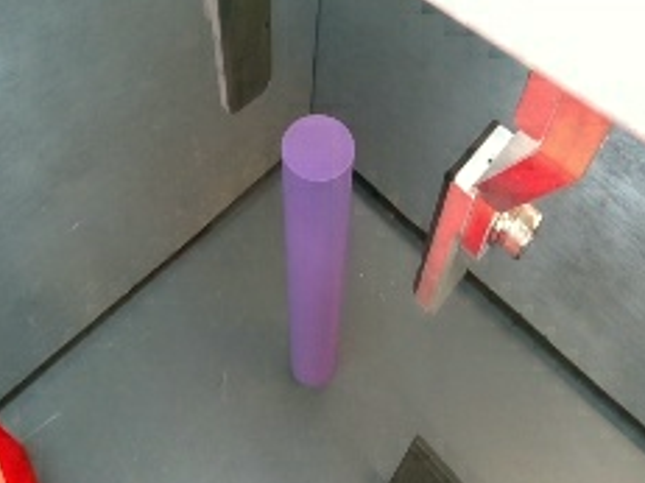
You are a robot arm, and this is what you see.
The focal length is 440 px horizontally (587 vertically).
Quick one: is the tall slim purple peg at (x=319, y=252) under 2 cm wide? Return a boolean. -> false
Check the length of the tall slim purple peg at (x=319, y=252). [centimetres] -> 14.9
